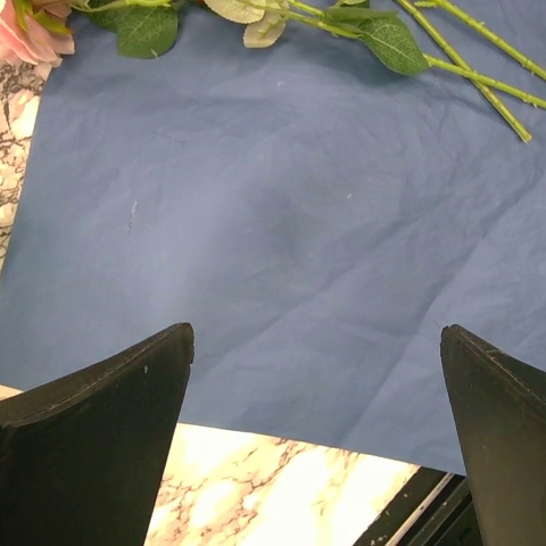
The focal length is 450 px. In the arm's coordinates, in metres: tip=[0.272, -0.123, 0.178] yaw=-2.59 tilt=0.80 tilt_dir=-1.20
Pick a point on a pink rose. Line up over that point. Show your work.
Pink rose: pixel (39, 40)
Going straight down, the gripper lands at: (282, 285)
Offset right in the image ≈ -0.129 m
Offset up in the image ≈ 0.139 m
Image right, in the arm's axes = (cos(yaw), sin(yaw)) = (cos(-2.59), sin(-2.59)) = (-0.852, -0.524)
Image up, in the arm's axes = (-sin(yaw), cos(yaw)) = (0.524, -0.852)
Move = offset right × image right + offset up × image up = -0.129 × (-0.852, -0.524) + 0.139 × (0.524, -0.852) = (0.183, -0.051) m
New position = tip + move = (0.272, -0.123) + (0.183, -0.051) = (0.455, -0.174) m
Distance to move = √(0.183² + (-0.051)²) = 0.190 m
Already lined up (within 0.02 m)? 0.190 ≥ 0.02, so no
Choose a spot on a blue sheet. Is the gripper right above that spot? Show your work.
Blue sheet: pixel (302, 201)
Going straight down, the gripper lands at: (282, 285)
Offset right in the image ≈ 0.015 m
Offset up in the image ≈ 0.058 m
Image right, in the arm's axes = (cos(yaw), sin(yaw)) = (cos(-2.59), sin(-2.59)) = (-0.852, -0.524)
Image up, in the arm's axes = (-sin(yaw), cos(yaw)) = (0.524, -0.852)
Move = offset right × image right + offset up × image up = 0.015 × (-0.852, -0.524) + 0.058 × (0.524, -0.852) = (0.018, -0.057) m
New position = tip + move = (0.272, -0.123) + (0.018, -0.057) = (0.290, -0.180) m
Distance to move = √(0.018² + (-0.057)²) = 0.060 m
Lined up (within 0.02 m)? 0.060 ≥ 0.02, so no
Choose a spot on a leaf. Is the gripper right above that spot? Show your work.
Leaf: pixel (388, 36)
Going straight down, the gripper lands at: (282, 285)
Offset right in the image ≈ 0.066 m
Offset up in the image ≈ 0.158 m
Image right, in the arm's axes = (cos(yaw), sin(yaw)) = (cos(-2.59), sin(-2.59)) = (-0.852, -0.524)
Image up, in the arm's axes = (-sin(yaw), cos(yaw)) = (0.524, -0.852)
Move = offset right × image right + offset up × image up = 0.066 × (-0.852, -0.524) + 0.158 × (0.524, -0.852) = (0.027, -0.169) m
New position = tip + move = (0.272, -0.123) + (0.027, -0.169) = (0.299, -0.292) m
Distance to move = √(0.027² + (-0.169)²) = 0.171 m
Lined up (within 0.02 m)? 0.171 ≥ 0.02, so no
